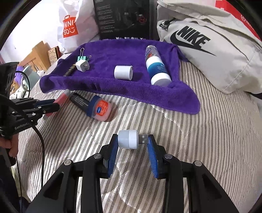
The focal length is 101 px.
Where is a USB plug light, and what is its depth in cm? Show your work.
Location: (131, 139)
Edges: (132, 129), (132, 149)
Size in the image = 149 − 129 = 20 px
Physical size ≈ 2.2 cm
Distance from the camera = focal length × physical size / size in the image = 101 × 2.2 / 20 = 11.1 cm
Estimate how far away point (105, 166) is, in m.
0.068
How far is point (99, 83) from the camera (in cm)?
16.2
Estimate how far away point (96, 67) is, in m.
0.238
